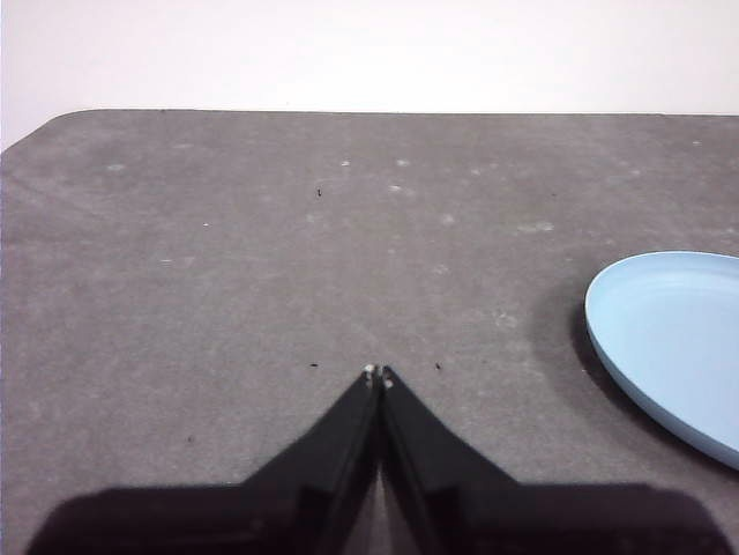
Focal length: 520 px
Q: How far away does the spot at (439, 121) sit from the point where this was shot in cm? Digits only.
A: 71.7
Q: Distance, the spot at (327, 272) to the spot at (716, 385) in cm? Digits only.
A: 25.7
Q: Which is nearer to the camera, would you say: the spot at (716, 385) or the spot at (559, 87)?
A: spot at (716, 385)
Q: What's the length of the vector from the spot at (439, 334) to the spot at (439, 121) in cm? Digits only.
A: 45.8
Q: Is it the case that the spot at (327, 272) lies farther from the camera than the spot at (439, 334)? Yes or no?
A: yes
Q: Less than 84 centimetres from the camera: is that where the spot at (184, 318) is? Yes or no?
A: yes
Q: What depth does the camera see the spot at (701, 330) at in cm? Digits only.
A: 34.2
